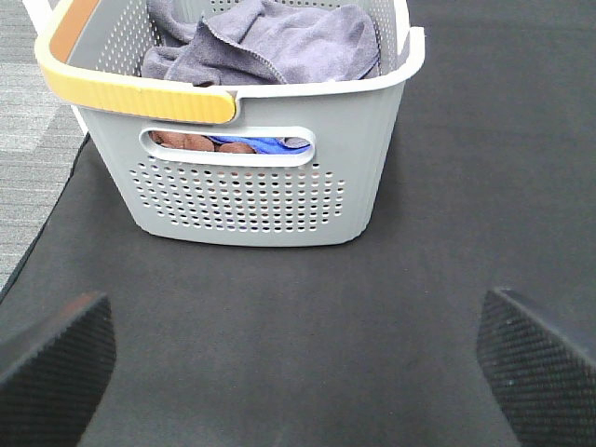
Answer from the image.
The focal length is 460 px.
Which direction along each gripper axis, and how far, to get the fingertips on the yellow handle at [141, 93]?
a) 9 cm to the left; 4 cm up; 18 cm forward
b) 9 cm to the right; 4 cm up; 18 cm forward
c) 9 cm to the right; 4 cm down; 18 cm forward
d) 9 cm to the left; 4 cm down; 18 cm forward

a) 9 cm to the left; 4 cm up; 18 cm forward

Measure how far the towel at [280, 42] sits above or below the gripper's centerline in the wrist view.
a) 6 cm down
b) 6 cm up

b) 6 cm up

hmm, the towel at [280, 42]... left of my hand or right?
a) left
b) right

a) left

